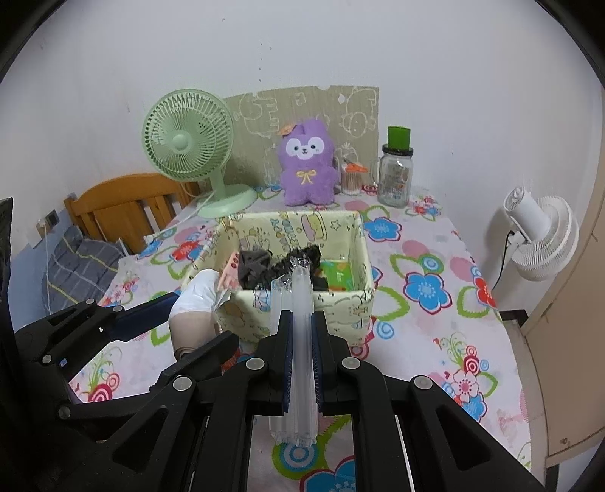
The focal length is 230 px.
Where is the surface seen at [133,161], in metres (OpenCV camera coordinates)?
(-0.618, -0.363, 0.641)

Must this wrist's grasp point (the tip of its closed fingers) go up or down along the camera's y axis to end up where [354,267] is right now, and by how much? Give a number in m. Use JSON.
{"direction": "up", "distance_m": 0.026}

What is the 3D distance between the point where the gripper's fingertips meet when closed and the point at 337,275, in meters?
0.152

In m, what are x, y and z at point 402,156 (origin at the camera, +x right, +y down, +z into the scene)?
(0.217, -0.219, 0.428)

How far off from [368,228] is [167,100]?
492mm

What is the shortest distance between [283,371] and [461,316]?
307 mm

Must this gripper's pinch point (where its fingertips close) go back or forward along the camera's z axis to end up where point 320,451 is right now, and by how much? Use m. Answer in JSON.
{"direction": "forward", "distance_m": 0.040}

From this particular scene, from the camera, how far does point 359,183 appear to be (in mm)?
558

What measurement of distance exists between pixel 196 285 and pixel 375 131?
58.2cm

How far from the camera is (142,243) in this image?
0.860 meters

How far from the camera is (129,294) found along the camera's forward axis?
0.358 m

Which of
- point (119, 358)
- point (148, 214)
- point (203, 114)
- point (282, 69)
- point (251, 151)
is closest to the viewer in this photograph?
point (119, 358)

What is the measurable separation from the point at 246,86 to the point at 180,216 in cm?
40.2

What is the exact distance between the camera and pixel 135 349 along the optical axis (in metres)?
0.267

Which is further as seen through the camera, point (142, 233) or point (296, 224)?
point (142, 233)

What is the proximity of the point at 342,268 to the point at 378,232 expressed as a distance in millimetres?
195

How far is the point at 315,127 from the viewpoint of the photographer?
0.516 m

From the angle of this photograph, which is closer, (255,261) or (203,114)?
(255,261)

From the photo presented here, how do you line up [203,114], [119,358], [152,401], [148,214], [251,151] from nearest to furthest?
[152,401] → [119,358] → [203,114] → [251,151] → [148,214]

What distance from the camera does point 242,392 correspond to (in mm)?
63

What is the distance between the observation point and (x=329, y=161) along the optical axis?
513 millimetres

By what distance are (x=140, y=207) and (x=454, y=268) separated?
1020 mm

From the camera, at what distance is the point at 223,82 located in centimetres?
47.6

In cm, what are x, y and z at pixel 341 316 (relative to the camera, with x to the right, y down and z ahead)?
(3.8, 5.4, 21.3)

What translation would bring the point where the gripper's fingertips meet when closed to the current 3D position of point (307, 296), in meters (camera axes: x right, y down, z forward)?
(0.003, -0.014, 0.010)

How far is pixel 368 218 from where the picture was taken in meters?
0.481

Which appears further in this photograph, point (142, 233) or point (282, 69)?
point (142, 233)
